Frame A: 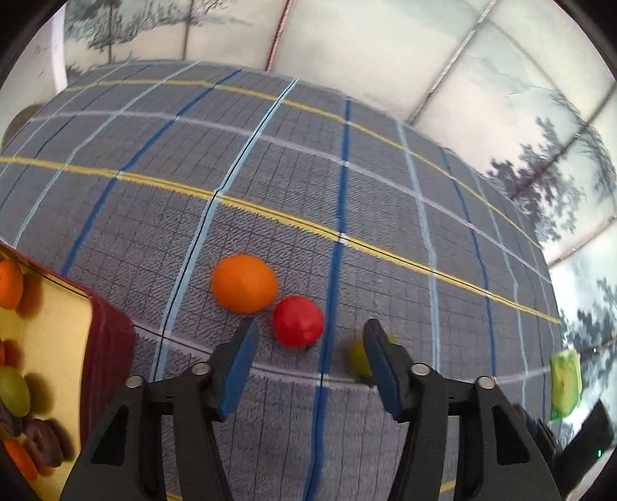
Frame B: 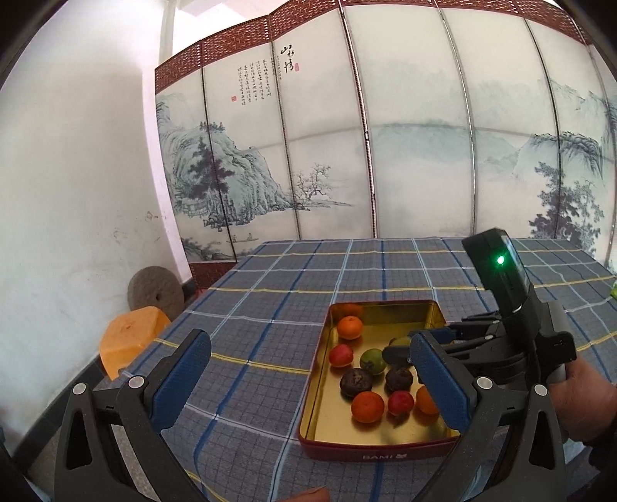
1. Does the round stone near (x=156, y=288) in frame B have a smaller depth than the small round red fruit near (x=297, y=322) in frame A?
no
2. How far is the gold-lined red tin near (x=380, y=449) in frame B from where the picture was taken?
around 15.3 cm
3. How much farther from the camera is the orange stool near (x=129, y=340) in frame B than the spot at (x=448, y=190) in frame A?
32.7 cm
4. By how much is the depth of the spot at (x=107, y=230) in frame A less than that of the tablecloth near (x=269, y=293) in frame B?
40.2 cm
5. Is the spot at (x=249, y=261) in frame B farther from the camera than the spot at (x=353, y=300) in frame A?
yes
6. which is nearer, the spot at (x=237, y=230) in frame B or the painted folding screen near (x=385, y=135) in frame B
the painted folding screen near (x=385, y=135) in frame B
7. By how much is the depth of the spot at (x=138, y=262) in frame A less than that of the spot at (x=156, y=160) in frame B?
126.4 cm
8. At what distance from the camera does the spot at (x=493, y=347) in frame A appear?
around 20.0 cm
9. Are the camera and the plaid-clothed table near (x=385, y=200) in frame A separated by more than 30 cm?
no
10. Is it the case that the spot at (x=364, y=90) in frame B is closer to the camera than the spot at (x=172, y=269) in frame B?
yes
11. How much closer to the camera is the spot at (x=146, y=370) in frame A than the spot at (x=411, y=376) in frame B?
14.5 cm
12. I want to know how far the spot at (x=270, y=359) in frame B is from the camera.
around 34.2 cm
